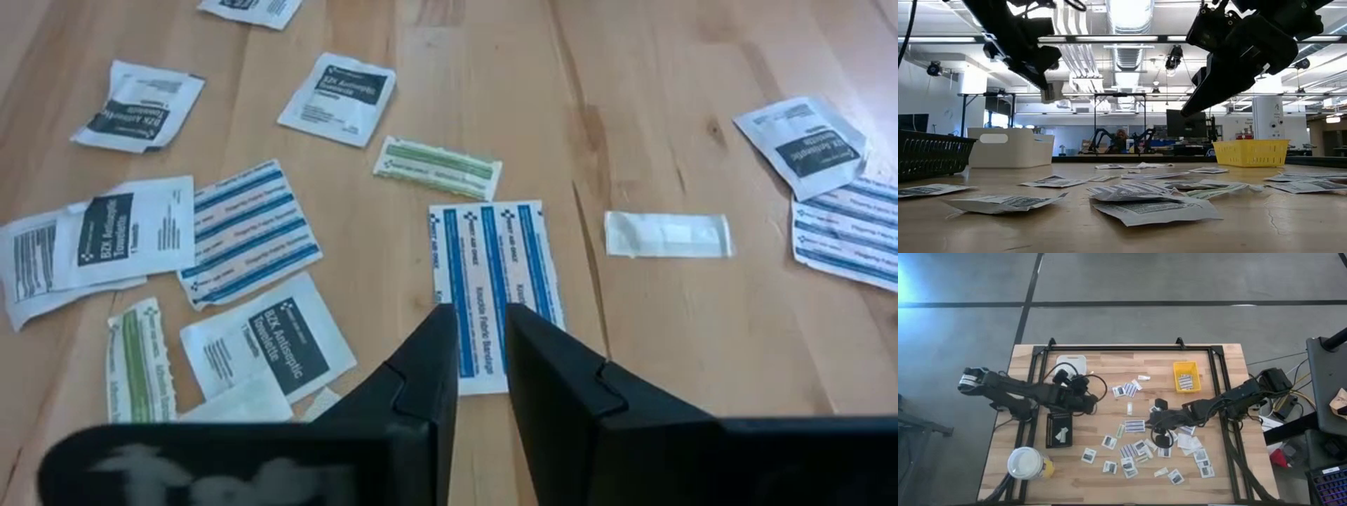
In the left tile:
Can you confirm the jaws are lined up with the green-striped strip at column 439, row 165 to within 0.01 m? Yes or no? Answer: No.
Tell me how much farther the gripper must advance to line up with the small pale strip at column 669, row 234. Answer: Around 0.108 m.
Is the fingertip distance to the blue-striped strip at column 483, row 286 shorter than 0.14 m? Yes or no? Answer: Yes.
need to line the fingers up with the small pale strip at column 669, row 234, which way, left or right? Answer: Right.
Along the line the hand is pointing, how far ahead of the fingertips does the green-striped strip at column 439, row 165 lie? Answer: Around 0.132 m.
